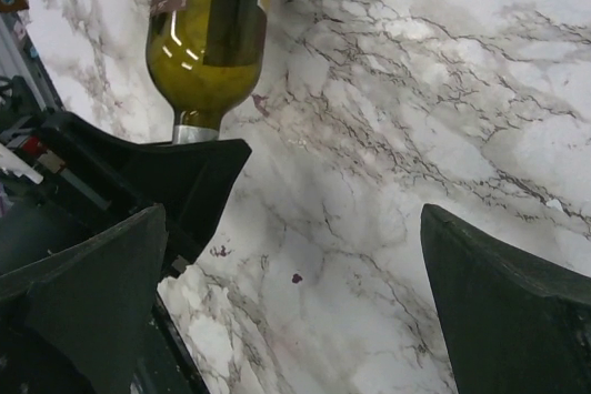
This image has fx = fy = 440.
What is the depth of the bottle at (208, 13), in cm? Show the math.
True size ≈ 6.9 cm
Endpoints: (151, 6), (266, 21)
Size in pixels = √((266 − 151)² + (21 − 6)²) = 116 px
Distance from the camera = focal length × true size ÷ size in pixels = 440 × 6.9 ÷ 116 = 26.2 cm
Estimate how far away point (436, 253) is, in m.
0.129
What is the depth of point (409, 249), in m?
0.293
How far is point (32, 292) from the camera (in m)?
0.080
